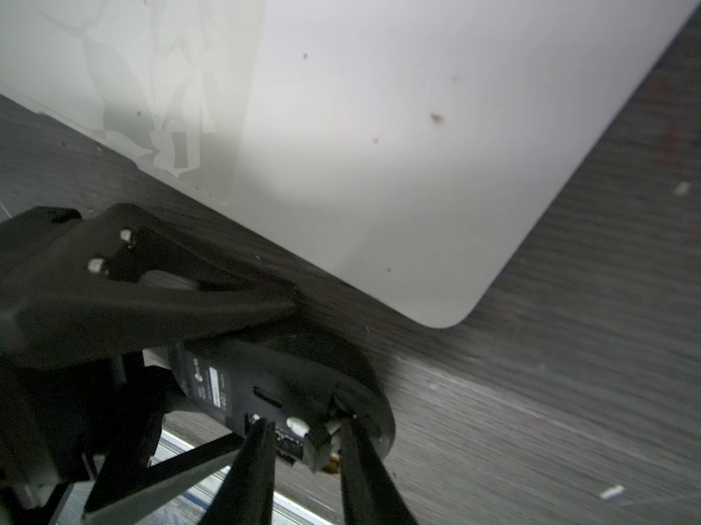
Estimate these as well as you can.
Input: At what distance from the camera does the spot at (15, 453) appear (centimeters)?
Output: 7.4 centimeters
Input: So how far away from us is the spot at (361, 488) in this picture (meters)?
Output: 0.065 meters
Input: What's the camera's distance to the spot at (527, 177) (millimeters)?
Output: 80 millimeters
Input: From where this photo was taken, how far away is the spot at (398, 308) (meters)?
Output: 0.103 meters
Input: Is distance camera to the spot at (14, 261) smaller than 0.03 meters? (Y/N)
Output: N
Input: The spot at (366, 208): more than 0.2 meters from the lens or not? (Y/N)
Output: N
